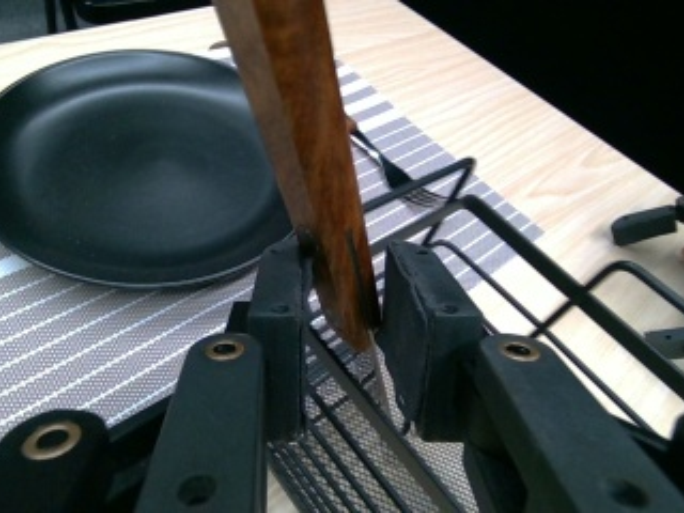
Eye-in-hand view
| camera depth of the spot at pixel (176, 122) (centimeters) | 32.1 |
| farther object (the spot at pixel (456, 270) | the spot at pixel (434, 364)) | spot at pixel (456, 270) |
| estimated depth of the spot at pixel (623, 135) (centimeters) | 74.1 |
